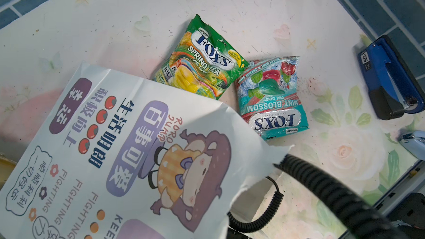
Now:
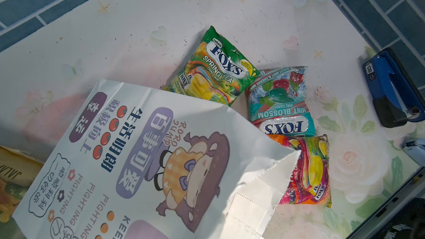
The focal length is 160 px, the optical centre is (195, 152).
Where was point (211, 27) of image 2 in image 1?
[197, 16]
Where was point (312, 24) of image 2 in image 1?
[305, 12]
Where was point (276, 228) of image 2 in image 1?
[267, 227]
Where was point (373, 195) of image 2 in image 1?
[369, 191]
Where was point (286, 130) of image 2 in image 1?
[277, 124]
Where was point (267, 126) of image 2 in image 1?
[257, 120]
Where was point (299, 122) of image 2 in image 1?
[291, 115]
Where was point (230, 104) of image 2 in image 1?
[217, 98]
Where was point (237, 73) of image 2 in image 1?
[225, 64]
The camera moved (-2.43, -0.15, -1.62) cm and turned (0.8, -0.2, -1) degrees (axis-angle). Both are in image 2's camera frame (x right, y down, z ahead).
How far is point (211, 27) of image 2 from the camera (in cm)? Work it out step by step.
Match in image 1: (197, 16)
Lens distortion: small, but non-square pixels can throw off triangulation
Estimated depth ≈ 32.0 cm
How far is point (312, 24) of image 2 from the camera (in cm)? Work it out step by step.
Match in image 1: (305, 12)
Lens distortion: small, but non-square pixels can throw off triangulation
Estimated depth ≈ 37.8 cm
